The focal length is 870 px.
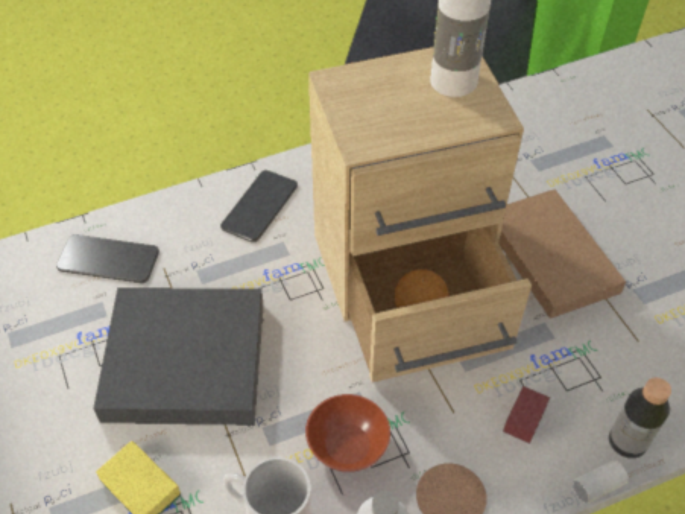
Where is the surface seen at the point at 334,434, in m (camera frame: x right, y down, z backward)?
(-0.010, 0.241, -1.187)

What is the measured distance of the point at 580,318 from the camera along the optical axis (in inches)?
51.67

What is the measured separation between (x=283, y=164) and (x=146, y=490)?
0.63m

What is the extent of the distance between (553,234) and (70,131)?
1791mm

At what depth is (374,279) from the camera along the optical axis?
134.7cm

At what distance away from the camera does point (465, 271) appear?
4.452 feet

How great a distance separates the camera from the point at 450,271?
1.36m

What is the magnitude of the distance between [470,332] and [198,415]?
38.8 centimetres

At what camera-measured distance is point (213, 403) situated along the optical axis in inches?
46.08

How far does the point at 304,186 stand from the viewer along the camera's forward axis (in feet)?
4.85

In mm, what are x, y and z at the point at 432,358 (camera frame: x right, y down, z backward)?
(119, 134, -1164)

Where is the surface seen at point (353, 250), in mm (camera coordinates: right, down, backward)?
(14, -9, -1160)

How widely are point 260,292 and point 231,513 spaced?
32.7cm

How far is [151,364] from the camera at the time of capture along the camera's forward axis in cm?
120.9

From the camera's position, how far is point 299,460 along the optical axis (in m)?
1.17

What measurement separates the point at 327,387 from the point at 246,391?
4.80 inches

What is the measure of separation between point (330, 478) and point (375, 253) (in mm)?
342

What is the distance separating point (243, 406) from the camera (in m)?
1.17
